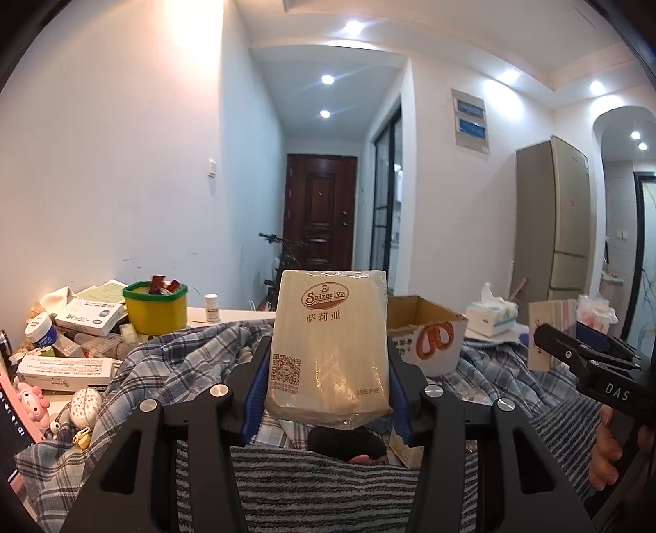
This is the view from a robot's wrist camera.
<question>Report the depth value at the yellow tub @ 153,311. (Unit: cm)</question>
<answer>The distance from the camera to the yellow tub @ 153,311 comes out to 38.8 centimetres.</answer>
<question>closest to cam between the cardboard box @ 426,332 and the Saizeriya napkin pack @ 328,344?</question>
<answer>The cardboard box @ 426,332 and the Saizeriya napkin pack @ 328,344 differ in depth, and the closer of them is the Saizeriya napkin pack.</answer>
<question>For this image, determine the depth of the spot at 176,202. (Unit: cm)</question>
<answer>The camera is separated from the spot at 176,202 by 93.0 centimetres.</answer>
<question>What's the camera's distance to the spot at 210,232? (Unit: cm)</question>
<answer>Looking through the camera, the spot at 210,232 is about 133.7 centimetres away.</answer>
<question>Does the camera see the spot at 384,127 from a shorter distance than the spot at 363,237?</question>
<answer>yes</answer>
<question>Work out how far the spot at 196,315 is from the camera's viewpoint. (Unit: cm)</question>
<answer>The depth of the spot at 196,315 is 54.3 centimetres.</answer>
